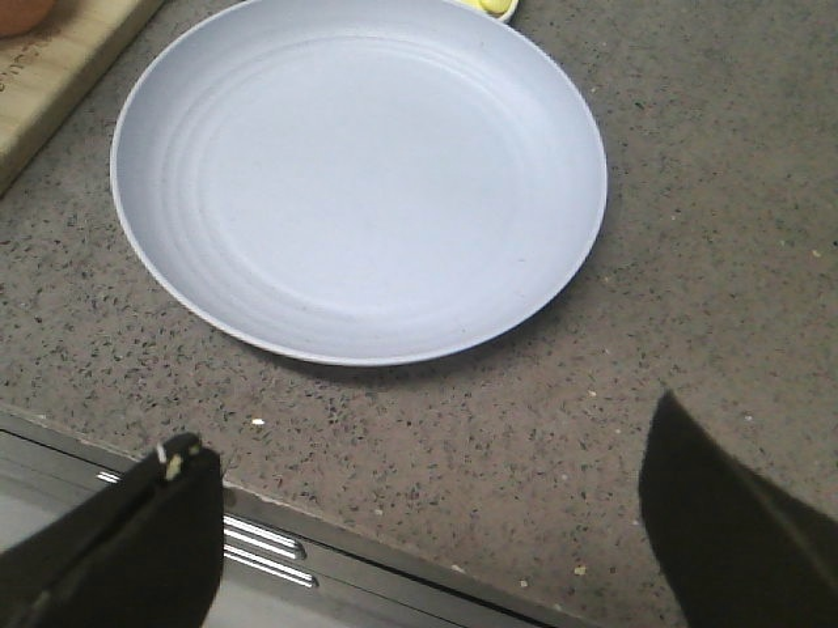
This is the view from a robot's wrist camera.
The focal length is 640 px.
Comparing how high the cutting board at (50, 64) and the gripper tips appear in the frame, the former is higher.
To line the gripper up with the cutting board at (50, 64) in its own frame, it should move 192 millimetres to the left and 66 millimetres up.
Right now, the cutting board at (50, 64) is 327 millimetres from the gripper tips.
